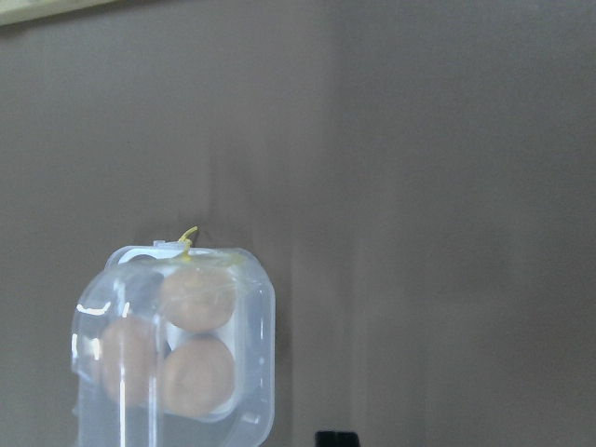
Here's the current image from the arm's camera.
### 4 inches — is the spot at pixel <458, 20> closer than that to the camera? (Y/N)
N

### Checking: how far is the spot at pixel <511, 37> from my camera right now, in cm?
21.9 centimetres

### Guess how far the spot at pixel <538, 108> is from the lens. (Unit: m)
0.214 metres

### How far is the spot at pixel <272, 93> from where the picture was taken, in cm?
27.4 centimetres

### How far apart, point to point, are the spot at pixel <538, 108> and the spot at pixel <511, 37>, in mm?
39 millimetres

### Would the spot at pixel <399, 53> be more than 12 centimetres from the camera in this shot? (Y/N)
Y

